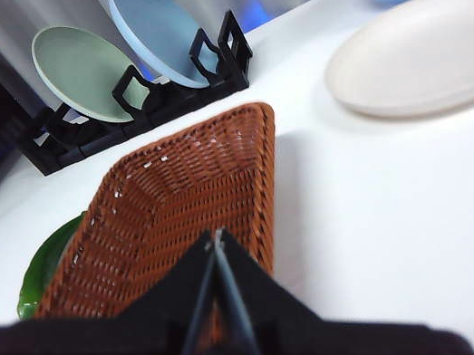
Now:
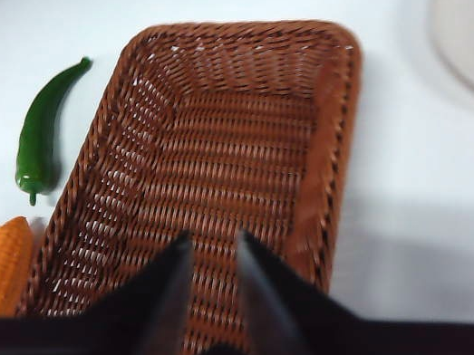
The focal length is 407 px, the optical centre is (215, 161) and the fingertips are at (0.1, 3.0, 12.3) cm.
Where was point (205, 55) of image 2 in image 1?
[169, 163]
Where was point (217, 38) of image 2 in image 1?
[173, 144]
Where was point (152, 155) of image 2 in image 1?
[135, 249]
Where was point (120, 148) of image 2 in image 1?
[103, 244]
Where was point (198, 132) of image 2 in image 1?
[172, 220]
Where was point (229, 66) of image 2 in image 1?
[189, 165]
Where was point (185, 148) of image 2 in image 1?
[163, 234]
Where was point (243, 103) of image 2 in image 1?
[205, 189]
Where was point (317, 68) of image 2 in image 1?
[251, 139]
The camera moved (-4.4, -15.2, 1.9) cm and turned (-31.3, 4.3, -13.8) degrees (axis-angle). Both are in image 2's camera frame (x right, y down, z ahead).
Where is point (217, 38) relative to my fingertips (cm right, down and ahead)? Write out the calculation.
In image 1: (173, 144)
Lens distortion: small
Corrected for the turn = (173, 144) rotated by (31.3, -4.3, 13.8) degrees = (167, -127)
Shift in y = -127 - 38 = -165 px
Pixels from centre = -127 - 161 = -288 px
Depth = (focal length × move down - pixels from centre × move ahead) / shift = (407 × (-15.2) - (-288) × 1.9) / (-165) = (-6186.4 - (-547.2)) / (-165) = -5639.2 / (-165) = 34.2 cm
Right of the camera = (x - centre x) × depth / focal length = (217 - 215) × 34.2 / 407 = 0.2 cm
Down from the camera = (y - centre y) × depth / focal length = (38 - 161) × 34.2 / 407 = -10.3 cm
From the fingertips = (right, down, depth) - fingertips = (0.2, -10.3, 34.2) - (0.1, 3.0, 12.3) = (0.1, -13.3, 21.9) cm
Is that point where the fingertips would close? no
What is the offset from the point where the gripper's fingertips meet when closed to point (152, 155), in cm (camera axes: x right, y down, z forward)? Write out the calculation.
In image 1: (135, 249)
Lens distortion: small
Corrected for the turn = (135, 249) rotated by (31.3, -4.3, 13.8) degrees = (106, -6)
Shift in y = -6 - 155 = -161 px
Pixels from centre = -6 - 161 = -167 px
Depth = (focal length × move down - pixels from centre × move ahead) / shift = (407 × (-15.2) - (-167) × 1.9) / (-161) = (-6186.4 - (-317.3)) / (-161) = -5869.1 / (-161) = 36.5 cm
Right of the camera = (x - centre x) × depth / focal length = (152 - 215) × 36.5 / 407 = -5.6 cm
Down from the camera = (y - centre y) × depth / focal length = (155 - 161) × 36.5 / 407 = -0.5 cm
From the fingertips = (right, down, depth) - fingertips = (-5.6, -0.5, 36.5) - (0.1, 3.0, 12.3) = (-5.7, -3.5, 24.2) cm
Is that point where the fingertips would close? no
